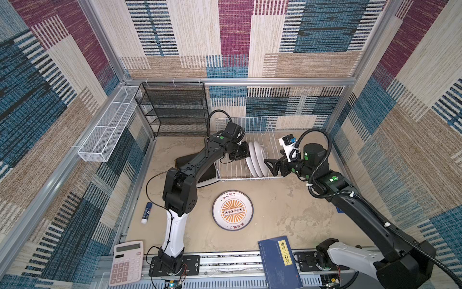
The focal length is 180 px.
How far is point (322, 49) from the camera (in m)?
0.861
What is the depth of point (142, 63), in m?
0.893
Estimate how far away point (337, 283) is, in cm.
71.9
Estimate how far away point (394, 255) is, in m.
0.406
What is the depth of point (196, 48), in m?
0.839
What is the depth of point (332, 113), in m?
1.150
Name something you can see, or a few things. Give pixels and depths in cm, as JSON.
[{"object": "pink calculator", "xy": [126, 263], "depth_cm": 73.9}, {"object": "black mesh shelf rack", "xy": [165, 105], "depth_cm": 109.7}, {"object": "aluminium front rail", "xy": [241, 270], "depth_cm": 74.0}]
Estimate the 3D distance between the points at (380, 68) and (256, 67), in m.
0.551
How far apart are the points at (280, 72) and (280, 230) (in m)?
0.781
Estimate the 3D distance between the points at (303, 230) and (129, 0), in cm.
119.1
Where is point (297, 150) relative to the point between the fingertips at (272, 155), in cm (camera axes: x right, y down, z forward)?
6.0, -2.4, -12.1
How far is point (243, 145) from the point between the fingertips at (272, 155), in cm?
14.5
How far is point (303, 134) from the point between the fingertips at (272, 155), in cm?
17.9
